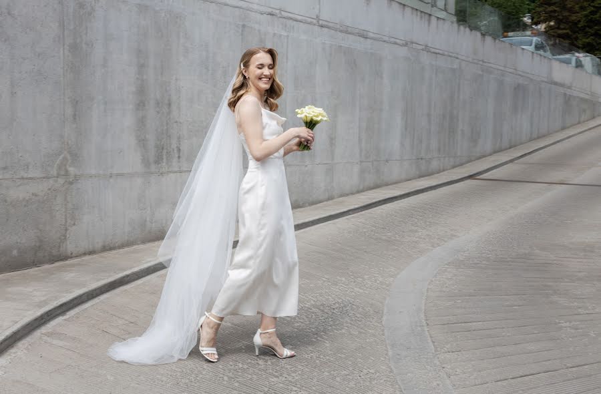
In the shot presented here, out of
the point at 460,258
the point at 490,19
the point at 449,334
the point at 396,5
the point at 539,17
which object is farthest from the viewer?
the point at 539,17

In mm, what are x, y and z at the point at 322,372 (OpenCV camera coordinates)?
(148, 1204, 4754)

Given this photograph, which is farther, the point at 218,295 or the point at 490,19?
the point at 490,19

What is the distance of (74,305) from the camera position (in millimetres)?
6156

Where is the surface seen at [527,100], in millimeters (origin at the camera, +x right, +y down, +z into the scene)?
(7728, -3289, 23688)

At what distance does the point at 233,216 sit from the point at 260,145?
67cm

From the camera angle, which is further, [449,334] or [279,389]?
[449,334]

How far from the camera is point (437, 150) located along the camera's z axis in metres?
17.5

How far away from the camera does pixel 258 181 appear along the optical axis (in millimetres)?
4879

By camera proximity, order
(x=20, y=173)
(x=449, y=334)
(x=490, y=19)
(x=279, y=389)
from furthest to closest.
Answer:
(x=490, y=19), (x=20, y=173), (x=449, y=334), (x=279, y=389)

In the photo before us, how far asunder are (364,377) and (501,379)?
901 millimetres

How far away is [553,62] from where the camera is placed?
26.4 m

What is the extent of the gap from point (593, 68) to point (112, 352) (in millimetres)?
31056

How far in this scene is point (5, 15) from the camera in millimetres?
7102

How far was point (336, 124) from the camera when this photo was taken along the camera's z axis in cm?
1326

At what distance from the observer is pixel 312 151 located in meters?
12.5

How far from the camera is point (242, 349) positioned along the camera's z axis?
5.22m

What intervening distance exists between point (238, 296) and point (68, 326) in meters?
1.65

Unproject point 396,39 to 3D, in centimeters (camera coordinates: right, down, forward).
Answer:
(213, -348, 1536)

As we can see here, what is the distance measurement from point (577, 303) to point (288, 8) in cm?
728

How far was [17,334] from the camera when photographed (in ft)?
17.0

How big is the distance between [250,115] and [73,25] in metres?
4.06

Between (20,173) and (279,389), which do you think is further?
(20,173)
